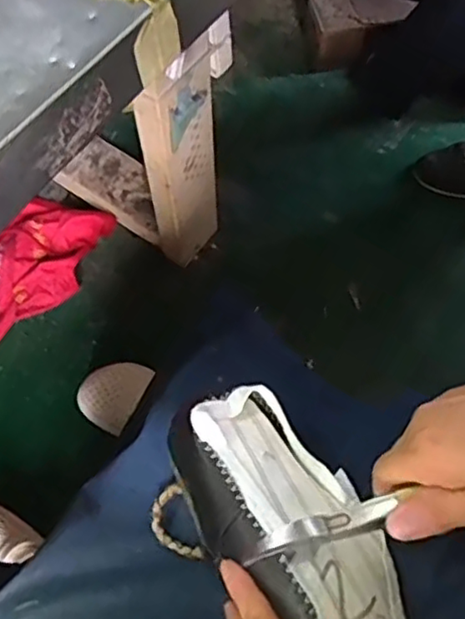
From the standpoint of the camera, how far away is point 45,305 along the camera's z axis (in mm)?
1093

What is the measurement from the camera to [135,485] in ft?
1.683

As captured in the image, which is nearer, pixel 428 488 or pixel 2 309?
pixel 428 488

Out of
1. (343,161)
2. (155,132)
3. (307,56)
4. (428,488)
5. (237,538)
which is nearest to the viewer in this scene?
(428,488)

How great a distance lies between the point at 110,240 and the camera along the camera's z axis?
1169 millimetres

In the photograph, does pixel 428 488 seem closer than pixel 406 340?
Yes

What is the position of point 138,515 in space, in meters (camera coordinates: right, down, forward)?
(-0.073, 0.159, 0.503)

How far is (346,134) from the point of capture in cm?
125.1

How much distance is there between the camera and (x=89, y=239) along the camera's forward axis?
1.105 m

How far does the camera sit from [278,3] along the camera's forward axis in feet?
4.550

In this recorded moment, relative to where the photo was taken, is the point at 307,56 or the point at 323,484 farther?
the point at 307,56

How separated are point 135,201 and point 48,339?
0.274 m

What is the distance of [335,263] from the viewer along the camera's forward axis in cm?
112.5

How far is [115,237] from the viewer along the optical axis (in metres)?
1.170

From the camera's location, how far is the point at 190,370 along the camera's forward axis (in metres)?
0.538

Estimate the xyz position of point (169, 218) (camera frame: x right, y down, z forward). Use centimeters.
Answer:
(-9.4, -13.6, 95.8)

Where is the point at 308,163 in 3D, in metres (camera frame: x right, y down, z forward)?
(0.143, -0.277, 1.212)

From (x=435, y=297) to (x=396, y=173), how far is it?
0.254 m

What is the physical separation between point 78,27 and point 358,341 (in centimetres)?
75.8

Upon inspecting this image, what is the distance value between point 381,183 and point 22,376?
2.379 ft

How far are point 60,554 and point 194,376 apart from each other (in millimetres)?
167

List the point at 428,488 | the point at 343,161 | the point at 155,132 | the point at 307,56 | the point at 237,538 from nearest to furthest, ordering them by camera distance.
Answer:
the point at 428,488 < the point at 237,538 < the point at 155,132 < the point at 343,161 < the point at 307,56

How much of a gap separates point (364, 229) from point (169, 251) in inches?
13.89
